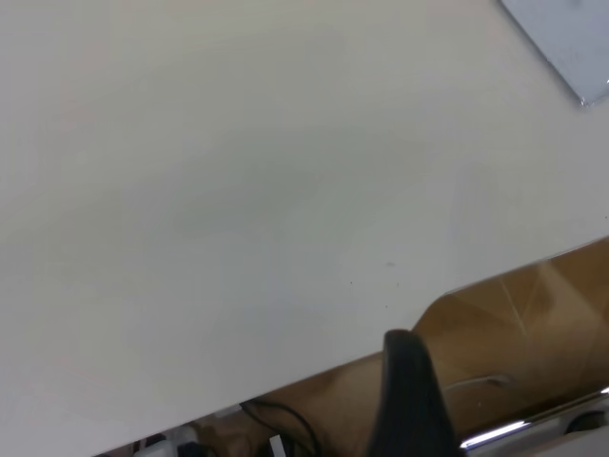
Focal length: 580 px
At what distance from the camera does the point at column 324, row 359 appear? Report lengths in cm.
I'd estimate 43.6 cm.
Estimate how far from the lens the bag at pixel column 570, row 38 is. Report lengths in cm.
About 49.2 cm.
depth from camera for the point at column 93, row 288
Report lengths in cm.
Approximately 45.6 cm.
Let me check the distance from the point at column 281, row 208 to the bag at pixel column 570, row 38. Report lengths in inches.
About 11.1 in, straight-line.
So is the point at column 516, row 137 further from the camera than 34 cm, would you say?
yes
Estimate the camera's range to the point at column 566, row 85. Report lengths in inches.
19.0 in, roughly.
